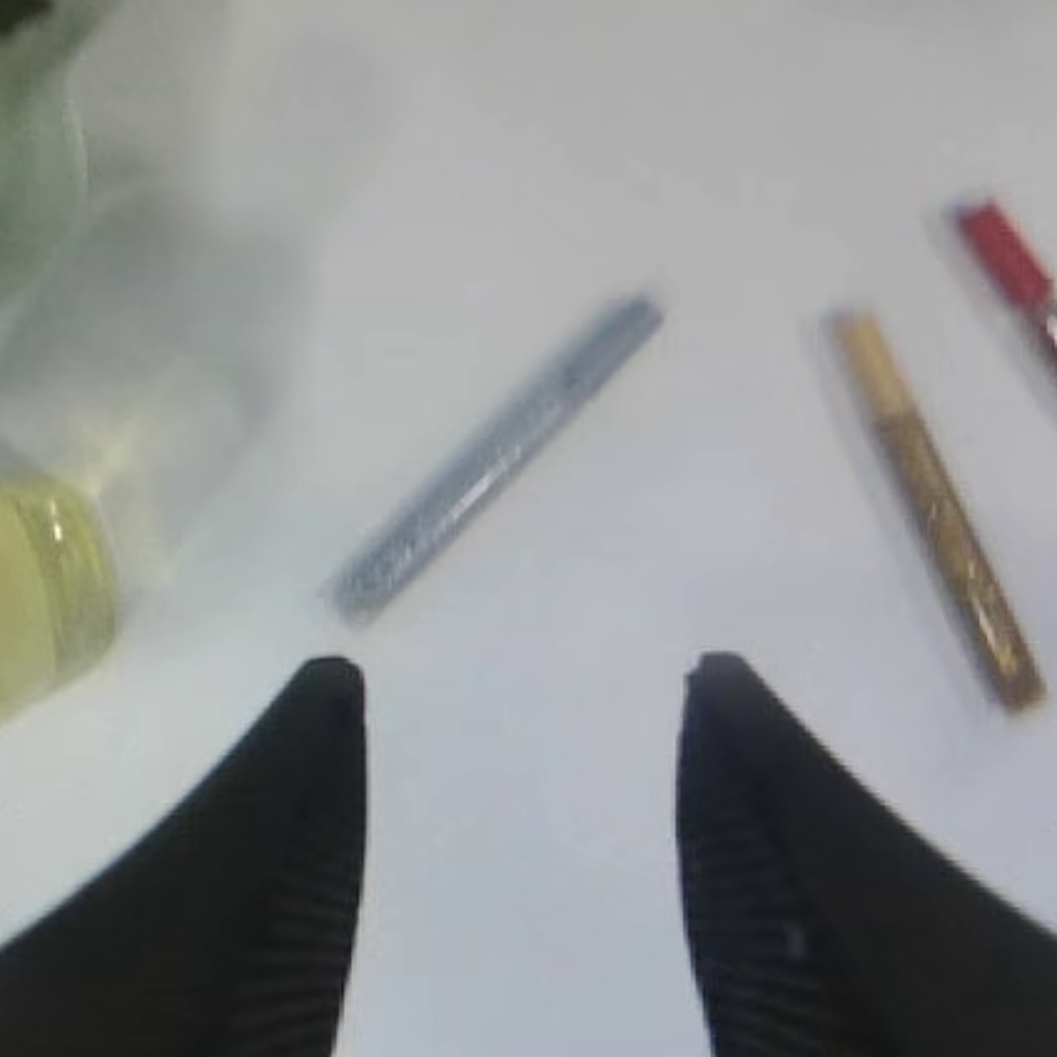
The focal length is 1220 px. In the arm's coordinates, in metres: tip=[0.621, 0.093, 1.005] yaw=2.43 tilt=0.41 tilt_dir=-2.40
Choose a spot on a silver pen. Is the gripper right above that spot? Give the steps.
Silver pen: at (497, 457)
Where the gripper would land: (470, 554)
Error right in the image ~ 0.007 m
Error up in the image ~ 0.029 m
Image right, in the arm's axes = (cos(yaw), sin(yaw)) = (cos(2.43), sin(2.43)) = (-0.757, 0.653)
Image up, in the arm's axes = (-sin(yaw), cos(yaw)) = (-0.653, -0.757)
Move = error right * image right + error up * image up = 0.007 * (-0.757, 0.653) + 0.029 * (-0.653, -0.757) = (-0.024, -0.017) m
New position = tip + move = (0.621, 0.093) + (-0.024, -0.017) = (0.597, 0.076) m
Length of the move = sqrt((-0.024)**2 + (-0.017)**2) = 0.029 m
Lined up (within 0.02 m)? 0.029 >= 0.02, so no
